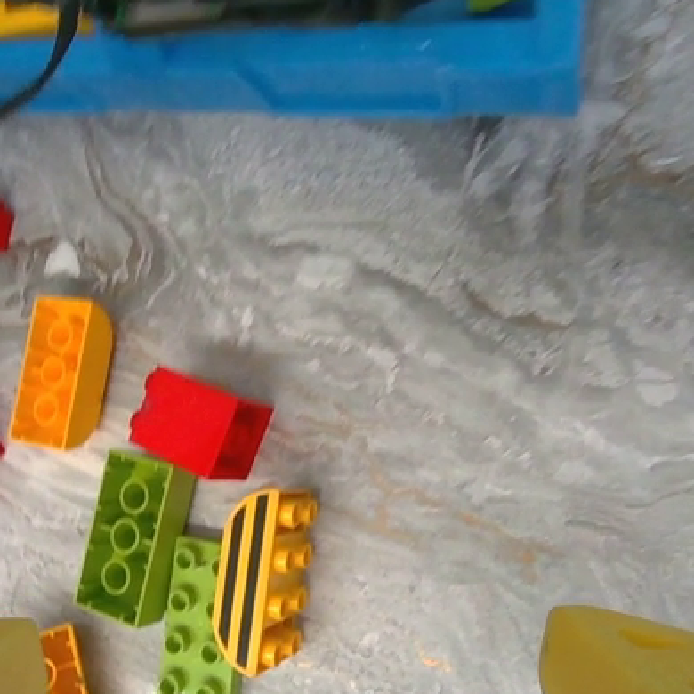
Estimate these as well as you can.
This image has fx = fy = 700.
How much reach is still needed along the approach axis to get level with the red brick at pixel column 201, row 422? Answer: 0.153 metres
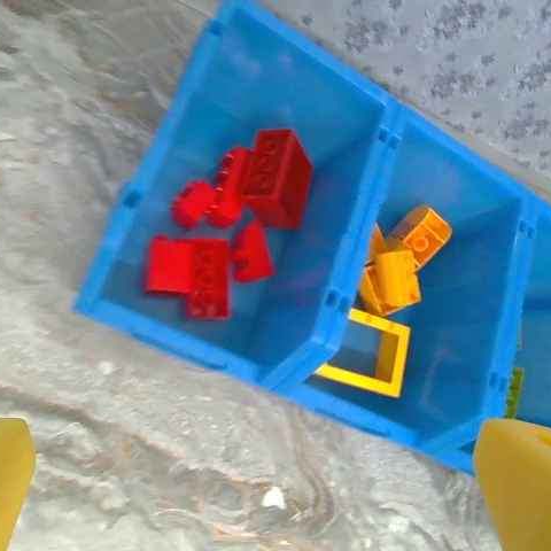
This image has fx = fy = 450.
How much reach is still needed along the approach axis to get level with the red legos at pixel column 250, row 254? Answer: 0.272 metres
